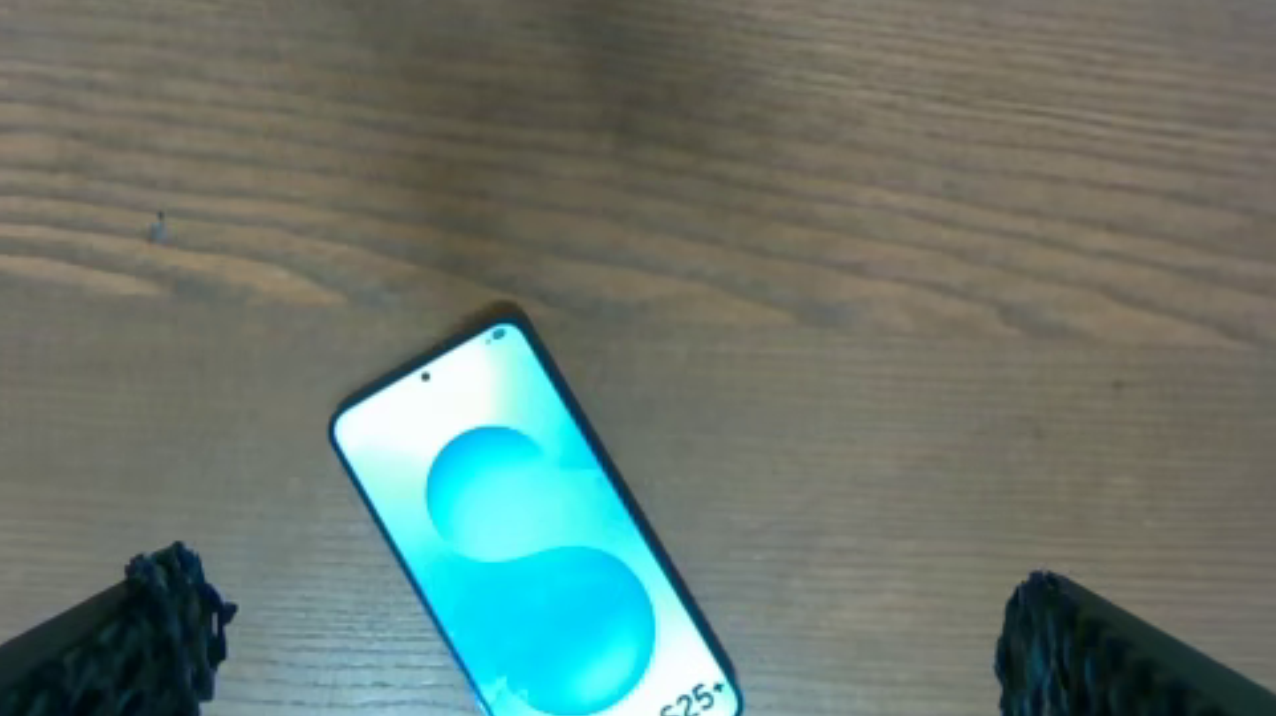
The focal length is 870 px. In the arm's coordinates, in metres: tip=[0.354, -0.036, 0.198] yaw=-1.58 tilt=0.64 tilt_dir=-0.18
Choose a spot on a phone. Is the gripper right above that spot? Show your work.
Phone: pixel (582, 640)
Spot straight below the gripper: (531, 521)
Offset right in the image ≈ 0.017 m
Offset up in the image ≈ -0.038 m
Image right, in the arm's axes = (cos(yaw), sin(yaw)) = (cos(-1.58), sin(-1.58)) = (-0.009, -1.000)
Image up, in the arm's axes = (-sin(yaw), cos(yaw)) = (1.000, -0.009)
Move = offset right · image right + offset up · image up = 0.017 · (-0.009, -1.000) + (-0.038) · (1.000, -0.009) = (-0.038, -0.017) m
Target = tip + move = (0.354, -0.036) + (-0.038, -0.017) = (0.316, -0.053) m
Distance to move = √((-0.038)² + (-0.017)²) = 0.042 m
Lined up (within 0.02 m)? 0.042 ≥ 0.02, so no
